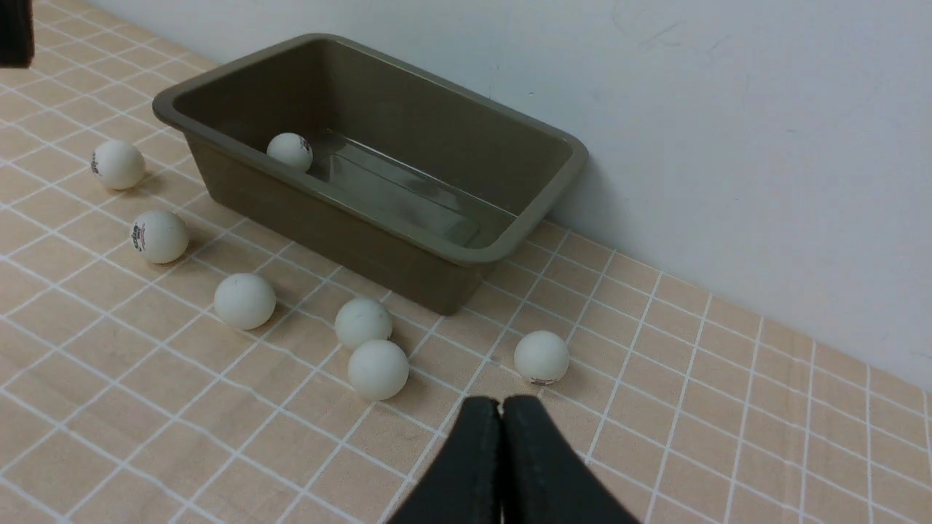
Q1. check: width of the ball located at <380, 359> < 7 cm?
A1. yes

